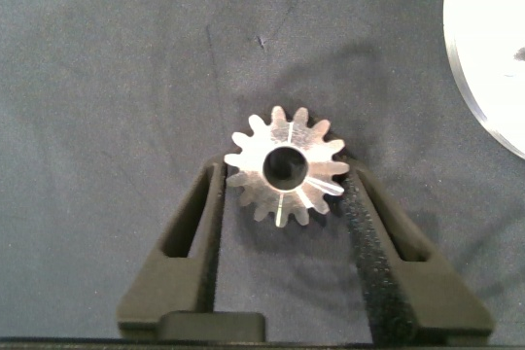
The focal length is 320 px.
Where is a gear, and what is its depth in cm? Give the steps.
Pixel: (301, 180)
Opposite edges: (249, 203), (329, 124)
Size in the image = √((329 - 249)² + (203 - 124)²) = 112 px
True size ≈ 4.1 cm
Distance from the camera = focal length × true size / size in the image = 320 × 4.1 / 112 = 11.7 cm
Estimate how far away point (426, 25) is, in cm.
11.7
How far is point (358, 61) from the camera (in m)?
0.122
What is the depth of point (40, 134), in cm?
14.1
